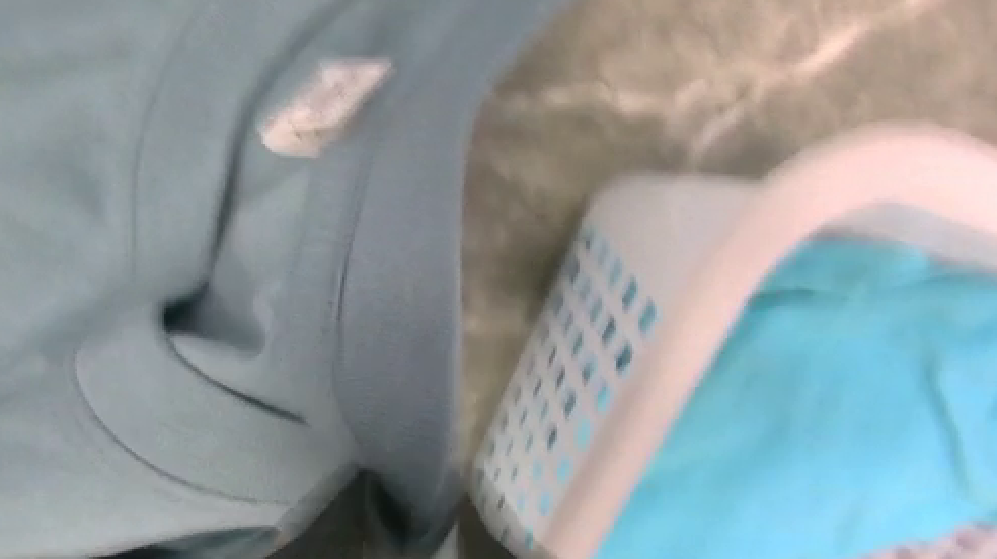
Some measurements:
from the camera's view, the blue cloth at (880,402) is, relative to the white label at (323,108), on the right.
Toward the blue cloth at (880,402), the white label must move in the image in this vertical direction: down.
